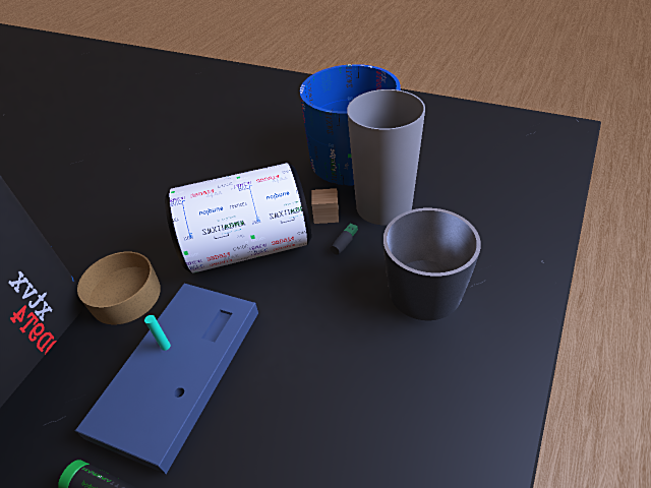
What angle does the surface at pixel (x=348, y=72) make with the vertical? 1°
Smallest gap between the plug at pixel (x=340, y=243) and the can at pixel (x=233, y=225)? 1.9 centimetres
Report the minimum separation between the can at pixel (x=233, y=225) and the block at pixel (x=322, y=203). 1.0 centimetres
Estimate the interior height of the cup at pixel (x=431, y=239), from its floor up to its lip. 5.3 centimetres
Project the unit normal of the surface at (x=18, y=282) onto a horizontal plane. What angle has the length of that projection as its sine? 90°
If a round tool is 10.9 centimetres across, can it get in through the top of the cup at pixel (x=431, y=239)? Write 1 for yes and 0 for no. 0
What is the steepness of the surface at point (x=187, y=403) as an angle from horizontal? 1°
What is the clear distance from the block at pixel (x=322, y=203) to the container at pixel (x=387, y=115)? 1.7 centimetres
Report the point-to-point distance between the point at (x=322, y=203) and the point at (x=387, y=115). 9.8 centimetres
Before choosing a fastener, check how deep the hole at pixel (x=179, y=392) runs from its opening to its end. 0.8 centimetres
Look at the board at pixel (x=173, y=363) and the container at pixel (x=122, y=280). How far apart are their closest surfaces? 2.2 centimetres
